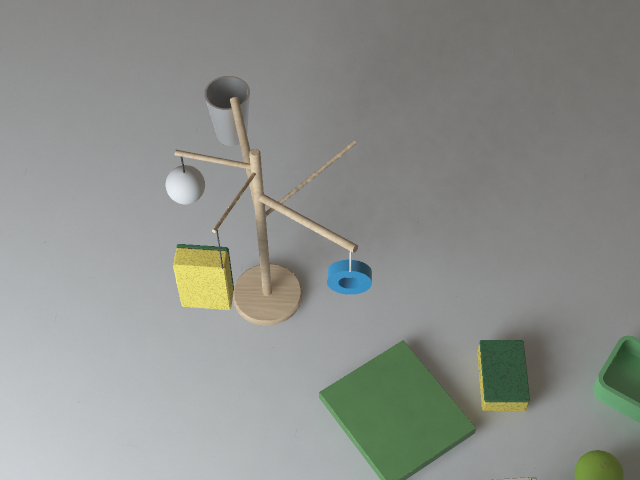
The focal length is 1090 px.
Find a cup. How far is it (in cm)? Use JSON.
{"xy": [221, 101], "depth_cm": 173.1}
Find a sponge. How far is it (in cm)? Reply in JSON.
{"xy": [203, 276], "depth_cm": 155.3}
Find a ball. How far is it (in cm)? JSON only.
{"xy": [185, 184], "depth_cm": 155.3}
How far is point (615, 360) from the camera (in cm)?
175.0
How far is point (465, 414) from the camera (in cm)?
170.3
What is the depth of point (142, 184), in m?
1.959
